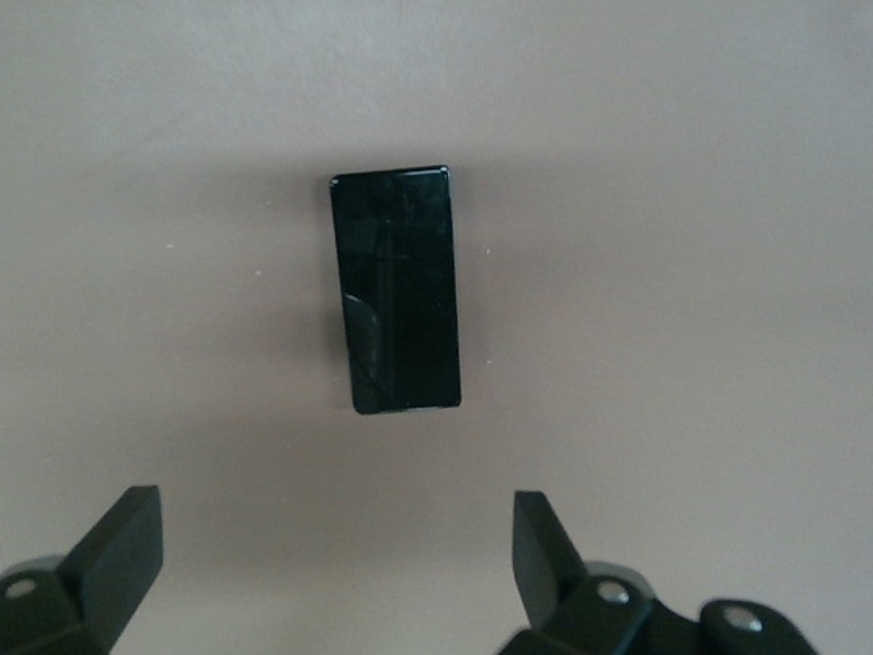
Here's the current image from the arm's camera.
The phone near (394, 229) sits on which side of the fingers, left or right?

Right

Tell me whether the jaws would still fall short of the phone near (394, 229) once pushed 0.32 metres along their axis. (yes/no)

No

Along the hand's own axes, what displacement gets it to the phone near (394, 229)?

Right 0.020 metres, up 0.071 metres, forward 0.201 metres

